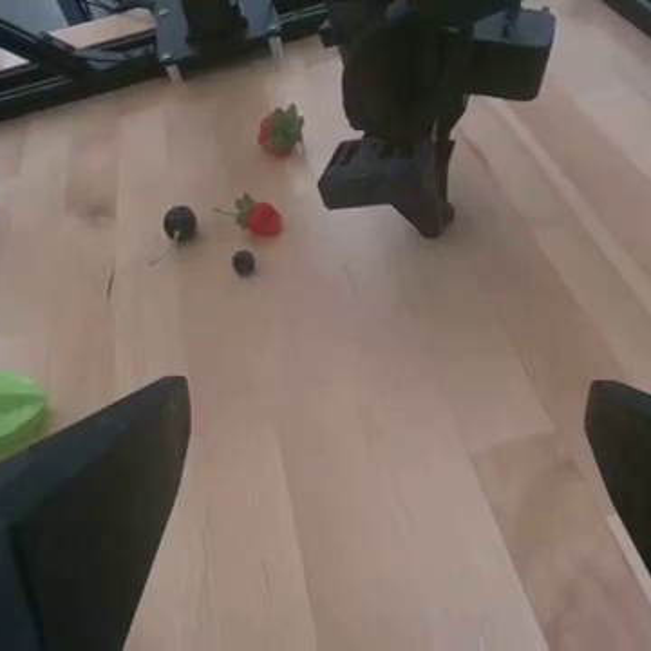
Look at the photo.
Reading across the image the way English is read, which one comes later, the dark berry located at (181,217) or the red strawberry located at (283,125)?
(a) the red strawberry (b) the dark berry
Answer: (a) the red strawberry
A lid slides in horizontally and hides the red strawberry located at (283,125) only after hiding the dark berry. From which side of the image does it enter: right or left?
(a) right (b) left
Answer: (b) left
